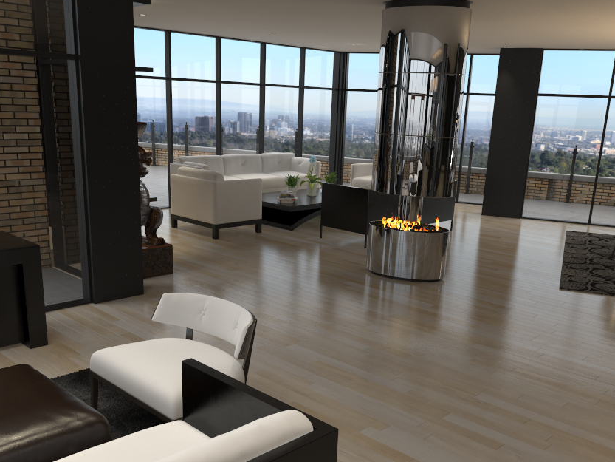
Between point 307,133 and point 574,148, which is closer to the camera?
point 574,148

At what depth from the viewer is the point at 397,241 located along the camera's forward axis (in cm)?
680

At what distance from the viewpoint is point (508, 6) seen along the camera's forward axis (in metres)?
6.61

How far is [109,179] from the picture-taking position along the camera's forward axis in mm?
5627

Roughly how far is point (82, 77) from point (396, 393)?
3.48 m

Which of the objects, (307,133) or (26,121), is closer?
(26,121)

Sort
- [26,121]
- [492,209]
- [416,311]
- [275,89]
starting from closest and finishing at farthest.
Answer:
[26,121]
[416,311]
[492,209]
[275,89]

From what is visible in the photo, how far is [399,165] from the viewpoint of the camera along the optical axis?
21.9 feet

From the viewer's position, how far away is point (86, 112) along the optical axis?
5.41 m

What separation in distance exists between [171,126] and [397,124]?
5135 mm

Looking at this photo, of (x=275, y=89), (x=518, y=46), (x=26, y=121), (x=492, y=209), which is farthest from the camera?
(x=275, y=89)

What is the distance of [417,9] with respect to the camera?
6.38 m

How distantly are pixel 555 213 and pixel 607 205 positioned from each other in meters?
0.81

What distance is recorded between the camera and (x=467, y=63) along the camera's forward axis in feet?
40.7

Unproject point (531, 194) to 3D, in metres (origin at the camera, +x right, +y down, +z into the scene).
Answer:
(3.81, -0.61, 11.18)

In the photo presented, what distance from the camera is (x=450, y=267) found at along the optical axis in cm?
754

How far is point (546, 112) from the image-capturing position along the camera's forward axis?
35.8ft

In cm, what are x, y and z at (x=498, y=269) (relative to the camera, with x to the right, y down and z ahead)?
(222, 45, 752)

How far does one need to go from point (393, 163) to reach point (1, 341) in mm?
3996

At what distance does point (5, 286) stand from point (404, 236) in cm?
383

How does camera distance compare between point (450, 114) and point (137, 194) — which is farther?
point (450, 114)

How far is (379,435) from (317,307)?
2.37 metres

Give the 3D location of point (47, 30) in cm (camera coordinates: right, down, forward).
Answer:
(-199, -152, 520)
